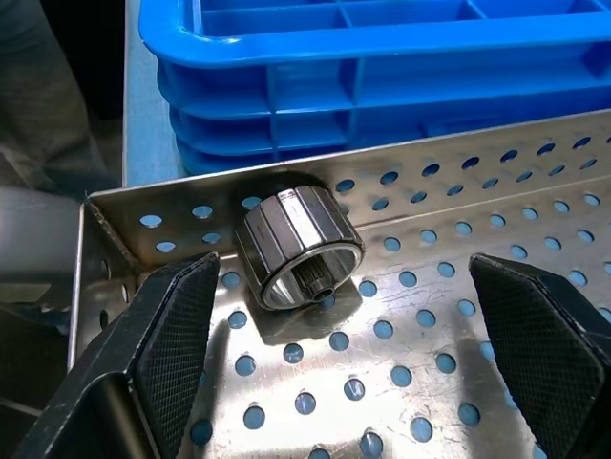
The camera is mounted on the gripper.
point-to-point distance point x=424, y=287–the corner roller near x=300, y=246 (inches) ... 2.1
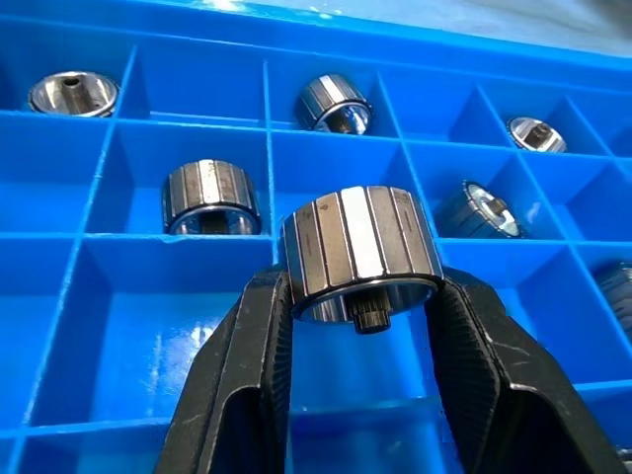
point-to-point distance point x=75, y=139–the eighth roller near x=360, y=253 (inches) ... 4.3
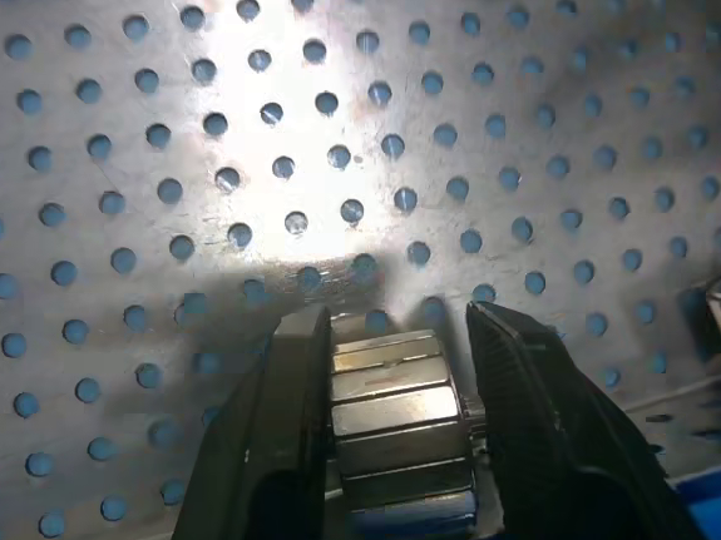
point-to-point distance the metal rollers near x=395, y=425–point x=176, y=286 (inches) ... 2.7
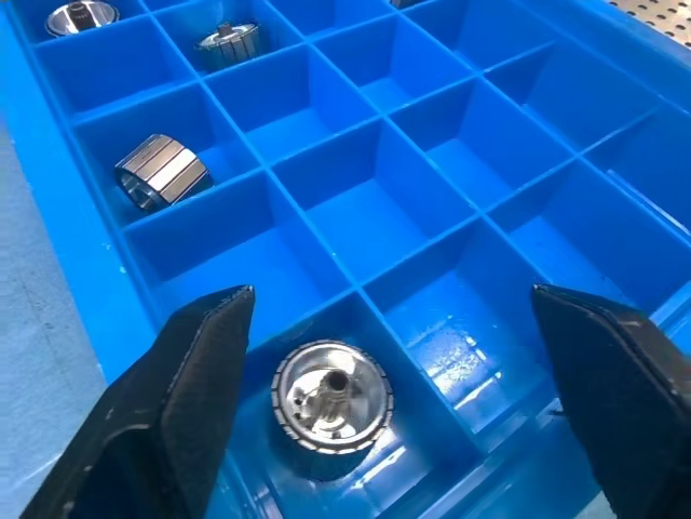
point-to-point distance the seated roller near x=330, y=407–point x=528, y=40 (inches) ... 7.8
